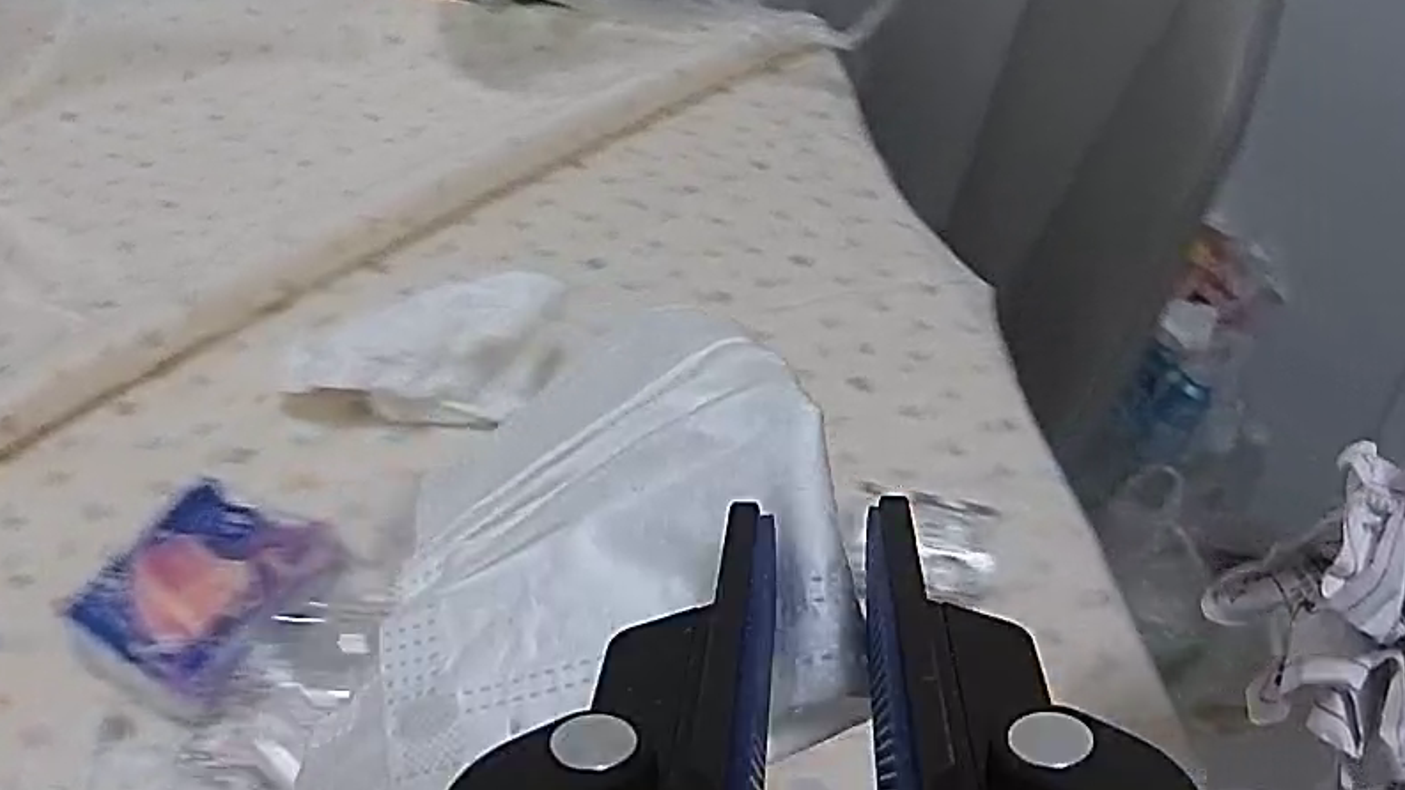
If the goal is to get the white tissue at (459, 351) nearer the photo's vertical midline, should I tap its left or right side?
left
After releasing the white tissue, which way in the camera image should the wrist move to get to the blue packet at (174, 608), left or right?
left
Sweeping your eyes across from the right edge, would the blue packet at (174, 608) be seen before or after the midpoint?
after
